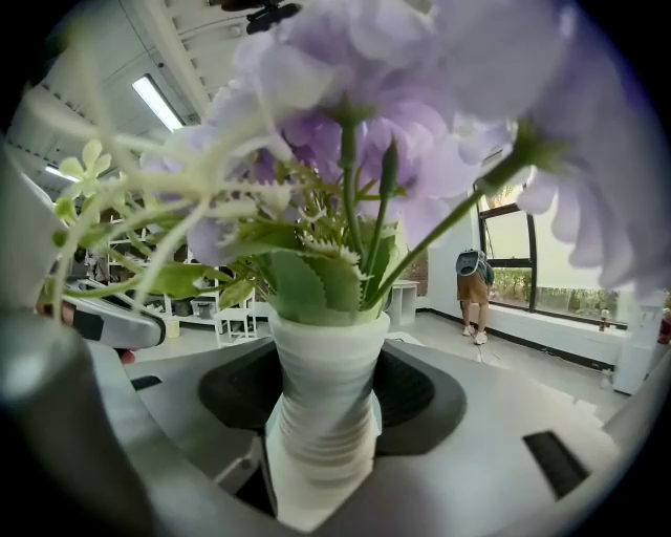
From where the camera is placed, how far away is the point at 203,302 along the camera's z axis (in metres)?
1.914

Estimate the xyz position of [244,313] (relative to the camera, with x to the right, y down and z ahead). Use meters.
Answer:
(-1.104, 0.593, 1.751)

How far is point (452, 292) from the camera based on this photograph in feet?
8.210

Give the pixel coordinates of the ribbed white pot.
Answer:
(325, 398)

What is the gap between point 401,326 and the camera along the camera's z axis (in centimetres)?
240.6

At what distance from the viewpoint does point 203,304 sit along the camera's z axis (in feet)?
6.306

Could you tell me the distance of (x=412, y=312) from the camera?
2520 millimetres

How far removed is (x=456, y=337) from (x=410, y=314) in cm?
84.2

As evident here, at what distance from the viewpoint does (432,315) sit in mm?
2800

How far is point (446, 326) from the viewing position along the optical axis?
221.2 cm

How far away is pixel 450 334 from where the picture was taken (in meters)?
1.942

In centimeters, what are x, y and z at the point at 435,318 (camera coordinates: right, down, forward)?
(190.9, 101.4, 262.6)
